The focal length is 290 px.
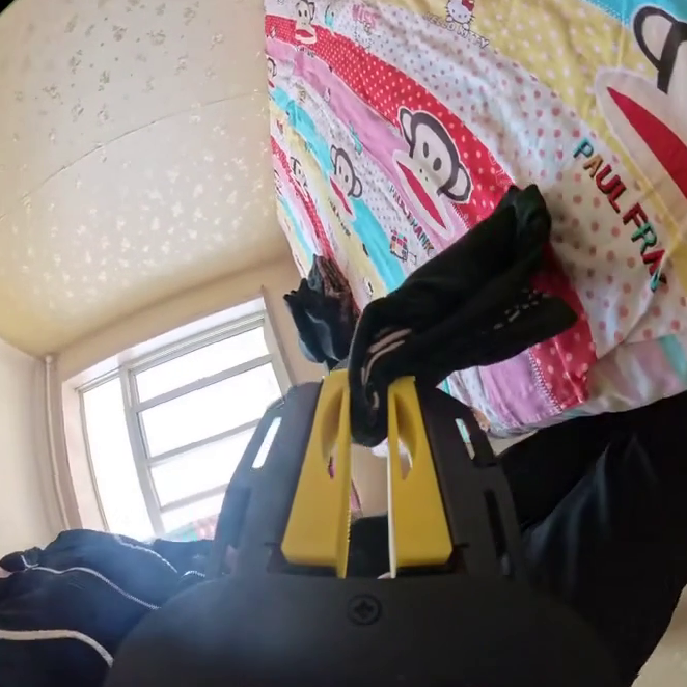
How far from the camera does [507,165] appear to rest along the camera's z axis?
0.219 meters

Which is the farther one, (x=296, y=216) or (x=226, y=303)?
(x=226, y=303)

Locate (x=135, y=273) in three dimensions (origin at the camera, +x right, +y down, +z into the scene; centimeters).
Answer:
(-122.5, -44.9, 147.3)

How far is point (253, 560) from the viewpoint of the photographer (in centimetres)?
5.2

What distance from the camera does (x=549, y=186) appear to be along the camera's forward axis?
0.603ft

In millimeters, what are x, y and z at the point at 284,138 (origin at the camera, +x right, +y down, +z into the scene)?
(-223, -761, 937)

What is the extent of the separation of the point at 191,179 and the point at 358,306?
1.079 metres

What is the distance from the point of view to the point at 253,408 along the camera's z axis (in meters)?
1.715

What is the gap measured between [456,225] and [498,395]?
0.690 ft

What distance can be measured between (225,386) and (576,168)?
6.240 ft

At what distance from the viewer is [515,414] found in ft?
0.947

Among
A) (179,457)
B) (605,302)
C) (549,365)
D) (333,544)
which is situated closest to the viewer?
(333,544)

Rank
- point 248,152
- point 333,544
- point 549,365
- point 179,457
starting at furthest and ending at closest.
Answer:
point 179,457 > point 248,152 > point 549,365 > point 333,544

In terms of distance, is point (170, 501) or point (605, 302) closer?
point (605, 302)

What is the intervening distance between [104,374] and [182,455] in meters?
0.896

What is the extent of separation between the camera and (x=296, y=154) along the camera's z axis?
872 millimetres

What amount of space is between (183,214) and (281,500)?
5.410 feet

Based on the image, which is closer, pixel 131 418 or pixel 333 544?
pixel 333 544

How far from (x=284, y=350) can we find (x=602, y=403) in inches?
62.97

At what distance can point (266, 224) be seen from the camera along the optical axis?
5.324 feet

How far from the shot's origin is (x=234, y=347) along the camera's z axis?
1905 mm

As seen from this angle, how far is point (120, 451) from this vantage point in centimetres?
157.3

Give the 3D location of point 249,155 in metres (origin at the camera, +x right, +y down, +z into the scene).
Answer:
(-0.437, -0.875, 1.176)
